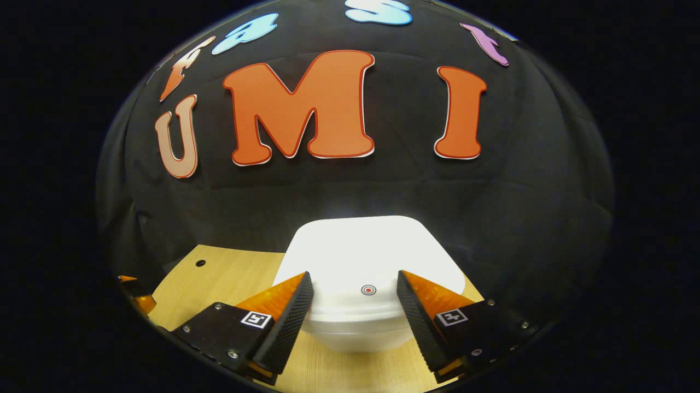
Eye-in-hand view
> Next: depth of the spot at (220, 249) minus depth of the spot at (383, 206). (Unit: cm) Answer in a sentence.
With the spot at (383, 206) set to zero depth, the spot at (220, 249) sits at 11.7 cm.
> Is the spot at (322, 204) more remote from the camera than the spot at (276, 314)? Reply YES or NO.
YES
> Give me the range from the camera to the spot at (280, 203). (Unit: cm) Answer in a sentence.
The depth at the spot at (280, 203) is 45.0 cm.
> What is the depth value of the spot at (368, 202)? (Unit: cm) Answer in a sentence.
Relative to the camera, the spot at (368, 202) sits at a depth of 46.0 cm.
